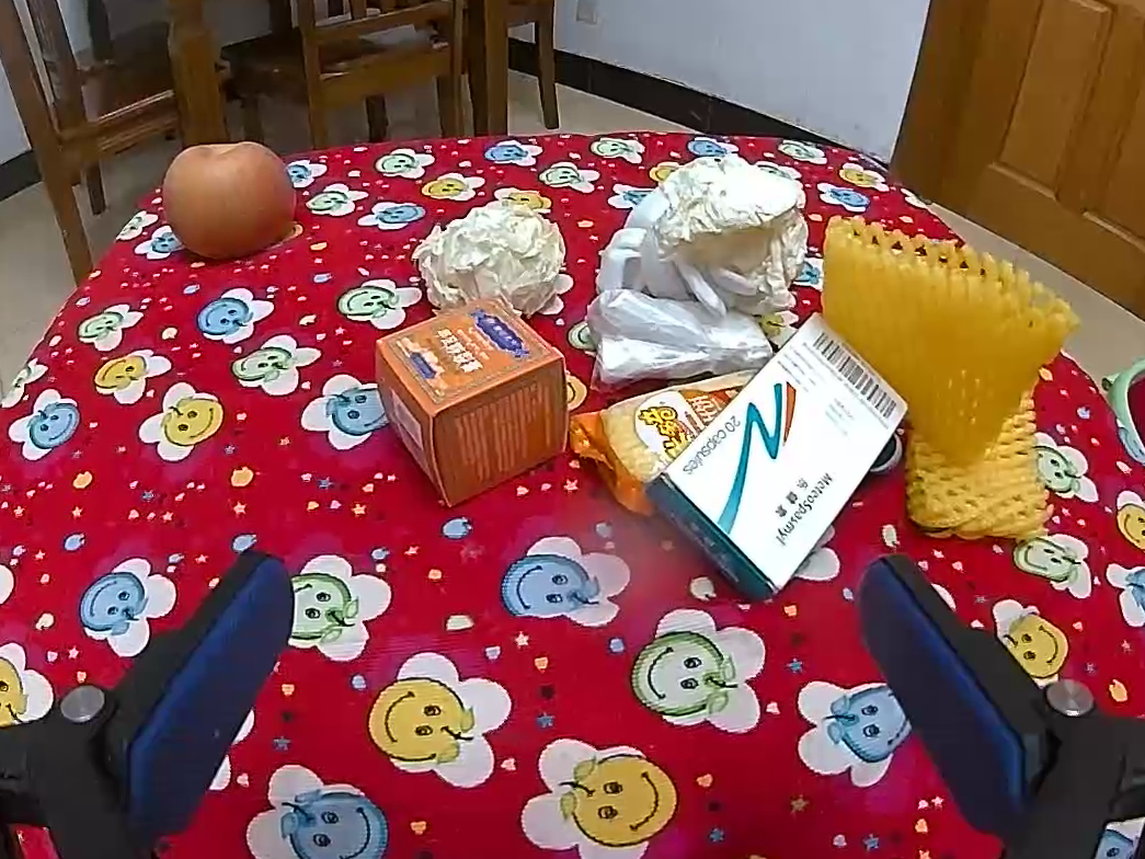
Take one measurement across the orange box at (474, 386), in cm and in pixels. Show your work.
Real size ~ 6.1 cm
Edges: (442, 312), (514, 477)
Apparent size = sqrt((514 - 442)**2 + (477 - 312)**2) = 180 px
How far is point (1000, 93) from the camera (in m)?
1.453
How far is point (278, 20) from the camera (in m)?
2.061
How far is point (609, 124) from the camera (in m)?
1.992
